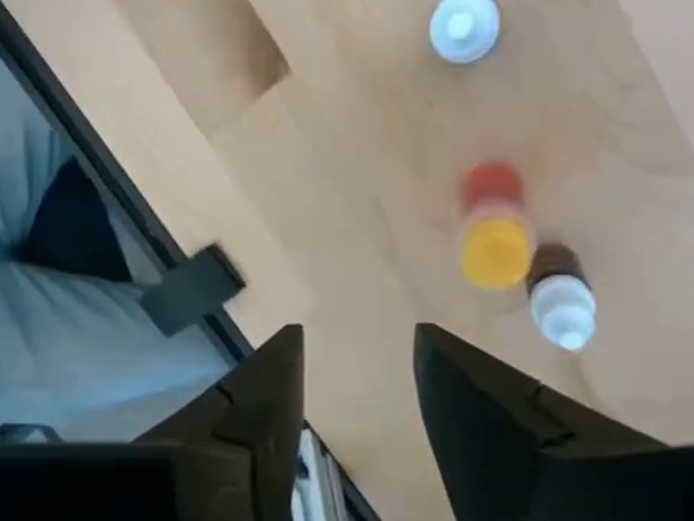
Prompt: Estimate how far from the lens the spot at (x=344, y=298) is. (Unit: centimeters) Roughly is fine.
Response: About 21 centimeters

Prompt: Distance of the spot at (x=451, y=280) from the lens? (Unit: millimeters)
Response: About 197 millimeters

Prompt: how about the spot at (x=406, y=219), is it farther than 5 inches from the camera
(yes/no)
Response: Yes

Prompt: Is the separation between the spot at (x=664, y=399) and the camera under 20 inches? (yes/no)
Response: Yes

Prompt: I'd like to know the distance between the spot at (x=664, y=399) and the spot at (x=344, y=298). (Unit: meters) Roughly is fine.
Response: About 0.13 meters

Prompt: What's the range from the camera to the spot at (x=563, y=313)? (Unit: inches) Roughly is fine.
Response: About 6 inches

